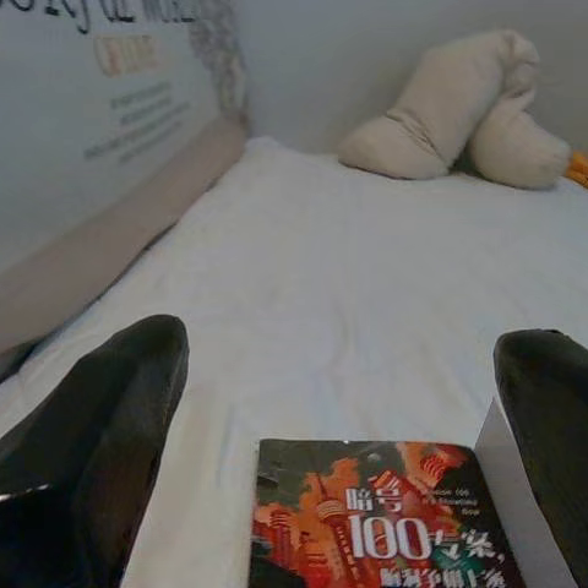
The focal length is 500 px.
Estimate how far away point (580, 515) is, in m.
0.073
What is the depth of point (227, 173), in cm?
89.4
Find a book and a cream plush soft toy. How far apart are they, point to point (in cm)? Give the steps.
Book: pixel (352, 513), depth ~ 29.4 cm
Cream plush soft toy: pixel (472, 88), depth ~ 96.3 cm
Gap across the image ~ 61.3 cm
Depth gap = 96.3 - 29.4 = 66.9 cm
Total distance = sqrt(gap across the image**2 + depth gap**2) = sqrt(61.3**2 + 66.9**2) = 90.7 cm
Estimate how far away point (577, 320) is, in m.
0.557
